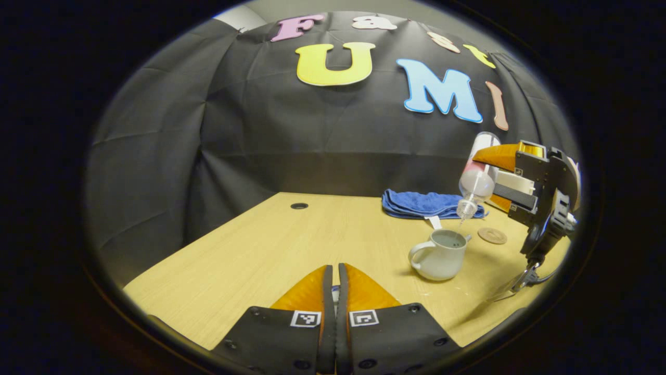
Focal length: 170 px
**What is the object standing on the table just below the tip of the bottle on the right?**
It is a white mug with a handle.

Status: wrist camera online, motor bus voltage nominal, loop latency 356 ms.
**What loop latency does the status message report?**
356 ms

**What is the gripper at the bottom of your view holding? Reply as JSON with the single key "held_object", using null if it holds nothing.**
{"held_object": null}

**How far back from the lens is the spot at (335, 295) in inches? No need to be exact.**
approximately 3 in

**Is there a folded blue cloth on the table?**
Yes, a folded blue cloth is lying toward the back of the table.

